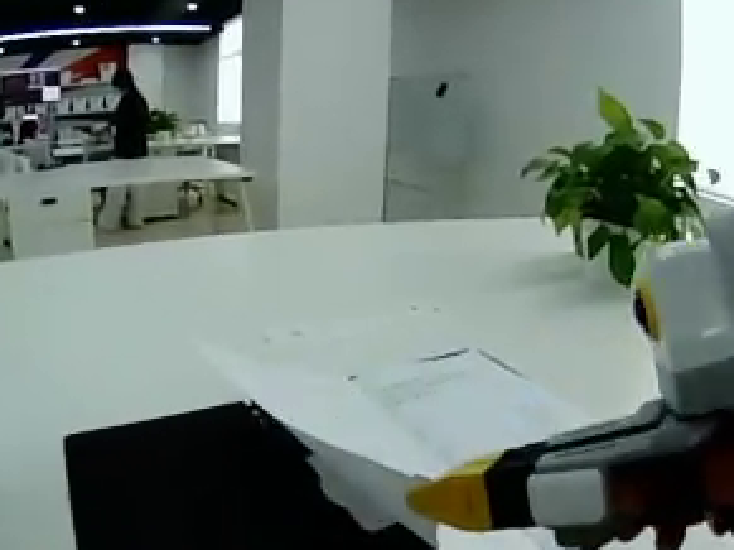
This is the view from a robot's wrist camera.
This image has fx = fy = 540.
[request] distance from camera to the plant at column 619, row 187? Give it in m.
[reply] Approximately 0.938 m.
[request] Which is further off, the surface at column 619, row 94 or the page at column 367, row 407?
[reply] The surface at column 619, row 94, by depth.
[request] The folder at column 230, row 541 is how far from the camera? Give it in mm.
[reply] Somewhere near 326 mm.
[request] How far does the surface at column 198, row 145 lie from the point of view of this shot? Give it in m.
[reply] Roughly 4.939 m.
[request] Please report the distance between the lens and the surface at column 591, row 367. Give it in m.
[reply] Approximately 0.644 m.
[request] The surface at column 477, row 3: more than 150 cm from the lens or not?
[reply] yes
